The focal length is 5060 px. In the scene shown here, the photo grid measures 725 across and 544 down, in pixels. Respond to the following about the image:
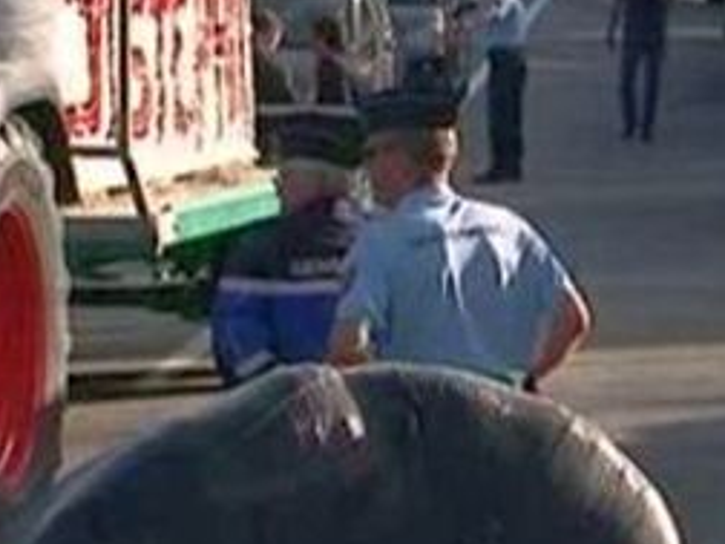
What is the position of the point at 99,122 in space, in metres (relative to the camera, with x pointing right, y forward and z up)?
(-1.08, 20.71, 0.61)

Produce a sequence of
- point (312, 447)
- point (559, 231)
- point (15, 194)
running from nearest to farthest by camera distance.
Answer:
point (312, 447)
point (15, 194)
point (559, 231)

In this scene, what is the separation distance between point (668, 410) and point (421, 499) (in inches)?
607

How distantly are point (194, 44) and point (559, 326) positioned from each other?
35.9 ft

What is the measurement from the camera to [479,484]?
21.5 ft

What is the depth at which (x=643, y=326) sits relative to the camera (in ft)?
84.6

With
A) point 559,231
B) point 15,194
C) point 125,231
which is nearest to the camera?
point 15,194

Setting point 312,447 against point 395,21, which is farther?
point 395,21

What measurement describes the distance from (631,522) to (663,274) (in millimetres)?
22654

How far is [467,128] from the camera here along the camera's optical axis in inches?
1610

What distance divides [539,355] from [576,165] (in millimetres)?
27649

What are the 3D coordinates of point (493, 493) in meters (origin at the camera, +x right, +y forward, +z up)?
(0.17, 6.54, -0.29)

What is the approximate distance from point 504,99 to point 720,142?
239 inches

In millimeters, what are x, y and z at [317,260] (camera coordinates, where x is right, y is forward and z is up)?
(-109, 12379, 28)

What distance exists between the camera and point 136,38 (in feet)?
69.4

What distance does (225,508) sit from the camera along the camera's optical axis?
648 centimetres

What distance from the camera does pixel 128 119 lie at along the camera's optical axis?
20.9 metres

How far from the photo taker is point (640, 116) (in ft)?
138

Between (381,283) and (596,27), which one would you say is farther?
(596,27)

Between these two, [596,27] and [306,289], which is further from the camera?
[596,27]

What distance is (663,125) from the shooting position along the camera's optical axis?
44.1 m

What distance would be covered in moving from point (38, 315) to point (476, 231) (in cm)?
641

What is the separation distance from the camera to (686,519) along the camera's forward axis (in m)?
18.4
